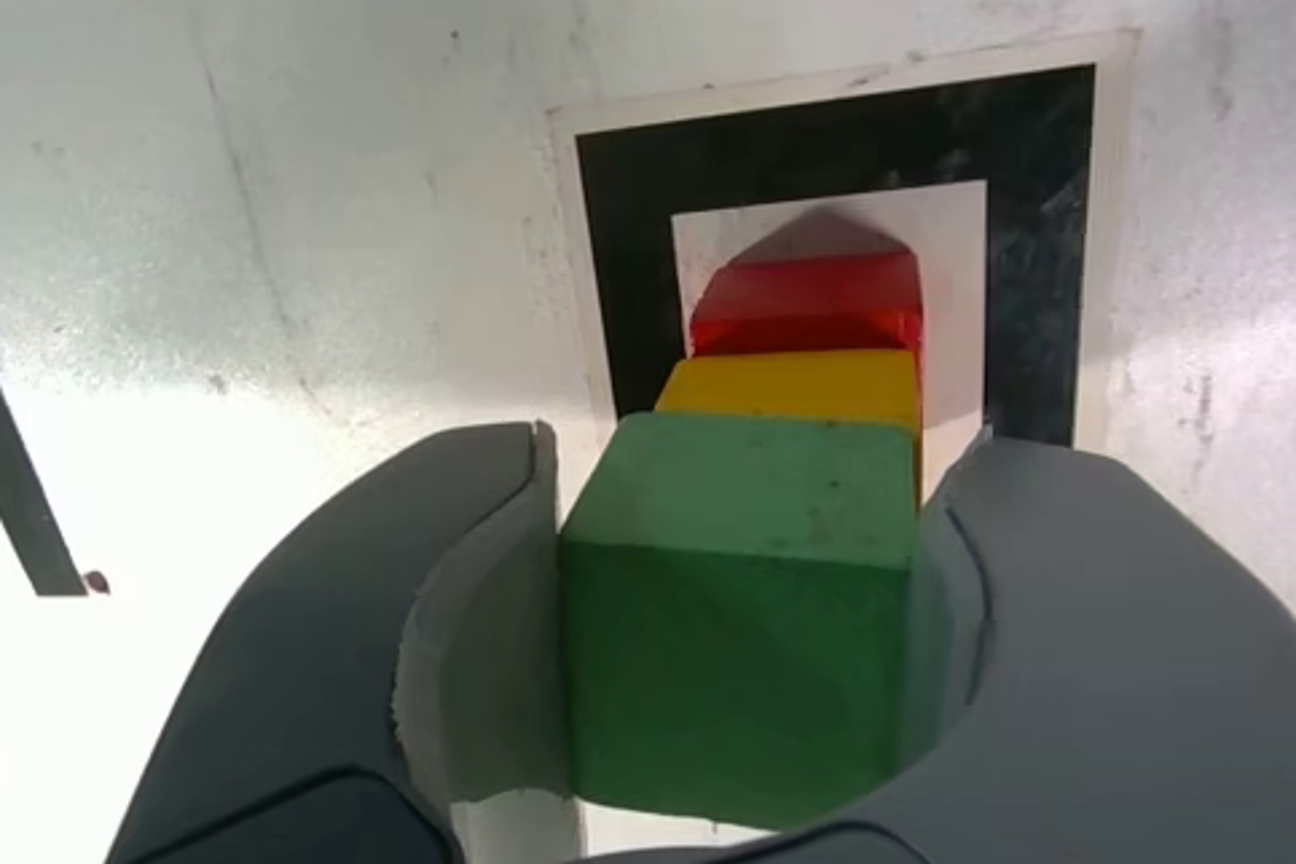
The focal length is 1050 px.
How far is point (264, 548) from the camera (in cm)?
28.6
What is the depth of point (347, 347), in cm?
25.0
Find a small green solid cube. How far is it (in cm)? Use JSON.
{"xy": [733, 546], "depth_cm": 10.7}
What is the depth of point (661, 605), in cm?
11.0
